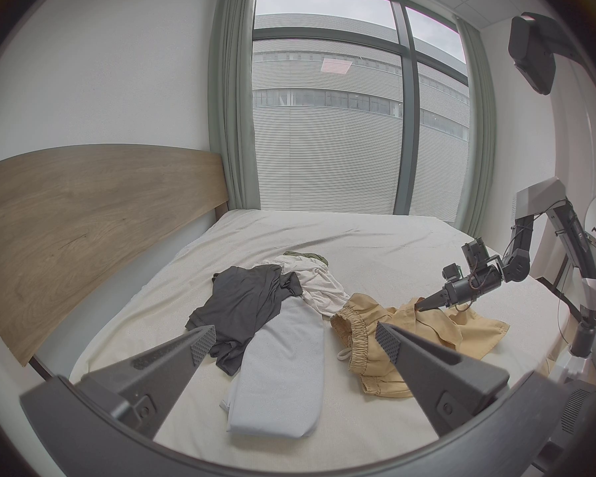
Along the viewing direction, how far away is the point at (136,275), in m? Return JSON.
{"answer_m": 0.454}
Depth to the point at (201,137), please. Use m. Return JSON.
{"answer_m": 1.020}
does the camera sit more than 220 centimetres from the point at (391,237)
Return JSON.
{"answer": false}
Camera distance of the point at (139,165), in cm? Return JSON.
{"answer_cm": 45.6}
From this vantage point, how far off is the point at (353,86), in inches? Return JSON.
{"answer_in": 46.0}
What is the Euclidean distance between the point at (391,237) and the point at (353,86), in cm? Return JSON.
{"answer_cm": 134.2}
